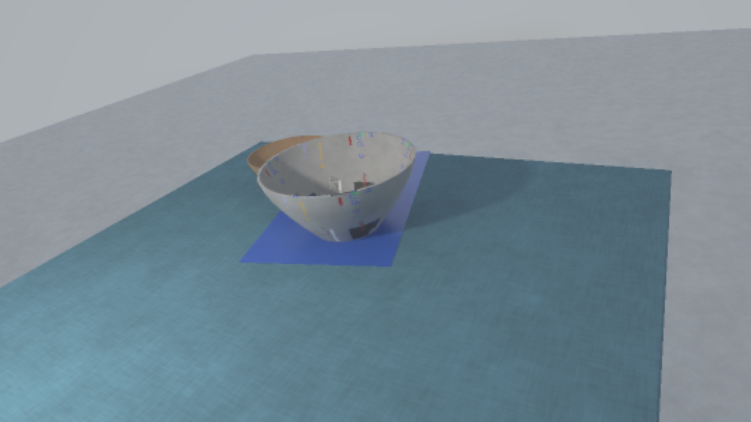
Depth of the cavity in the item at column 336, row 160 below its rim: 91 mm
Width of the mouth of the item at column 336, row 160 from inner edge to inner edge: 205 mm
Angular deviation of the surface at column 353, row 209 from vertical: 27°
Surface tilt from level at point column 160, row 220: 0°
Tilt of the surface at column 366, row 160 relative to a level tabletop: 60°
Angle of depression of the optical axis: 28°
